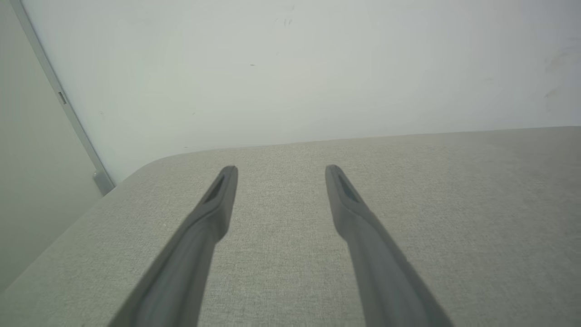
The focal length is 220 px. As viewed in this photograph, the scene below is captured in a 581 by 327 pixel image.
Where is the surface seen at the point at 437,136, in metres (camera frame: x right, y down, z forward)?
(0.305, -0.041, 0.455)

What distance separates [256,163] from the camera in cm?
42.8

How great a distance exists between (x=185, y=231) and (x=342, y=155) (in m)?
0.37

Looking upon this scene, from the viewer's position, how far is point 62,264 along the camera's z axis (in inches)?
10.59

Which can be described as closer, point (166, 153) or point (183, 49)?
point (183, 49)

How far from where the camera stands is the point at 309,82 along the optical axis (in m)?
0.63

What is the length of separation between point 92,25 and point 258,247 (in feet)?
2.47

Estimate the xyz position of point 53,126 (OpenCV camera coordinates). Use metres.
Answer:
(-0.717, -0.088, 0.636)

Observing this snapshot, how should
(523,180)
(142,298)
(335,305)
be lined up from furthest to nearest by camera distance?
(523,180)
(335,305)
(142,298)

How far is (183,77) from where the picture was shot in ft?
2.09

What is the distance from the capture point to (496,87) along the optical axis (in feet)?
1.99

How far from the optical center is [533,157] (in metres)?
0.34

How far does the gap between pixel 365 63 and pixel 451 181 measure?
0.40 meters

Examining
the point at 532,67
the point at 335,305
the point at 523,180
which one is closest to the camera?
the point at 335,305

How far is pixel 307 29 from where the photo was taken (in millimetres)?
565

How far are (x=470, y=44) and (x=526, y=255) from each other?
0.58 metres

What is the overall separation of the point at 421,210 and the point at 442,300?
10.8 cm

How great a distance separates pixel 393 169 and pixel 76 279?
17.59 inches

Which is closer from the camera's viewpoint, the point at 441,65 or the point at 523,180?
the point at 523,180

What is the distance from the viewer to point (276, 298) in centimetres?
20.4

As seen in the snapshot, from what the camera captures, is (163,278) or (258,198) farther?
(258,198)

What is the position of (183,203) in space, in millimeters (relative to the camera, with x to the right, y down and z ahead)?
(-165, 73, 340)

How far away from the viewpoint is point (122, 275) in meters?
0.24
